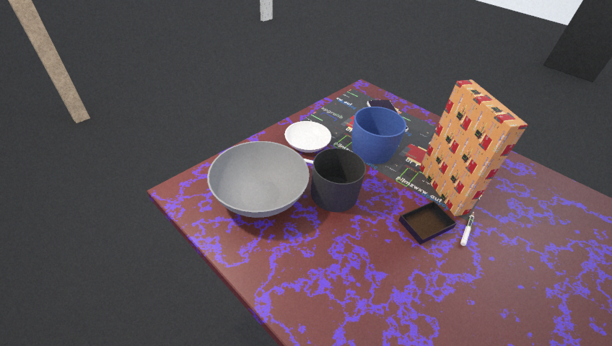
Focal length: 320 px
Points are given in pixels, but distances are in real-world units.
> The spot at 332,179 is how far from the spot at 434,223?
21.4 cm
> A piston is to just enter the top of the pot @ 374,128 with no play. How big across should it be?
10.5 cm
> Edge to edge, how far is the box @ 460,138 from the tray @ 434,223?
2.2 cm
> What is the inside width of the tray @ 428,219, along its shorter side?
5.6 cm
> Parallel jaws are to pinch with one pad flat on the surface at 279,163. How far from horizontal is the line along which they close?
38°
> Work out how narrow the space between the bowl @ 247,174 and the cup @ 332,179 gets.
0.7 cm
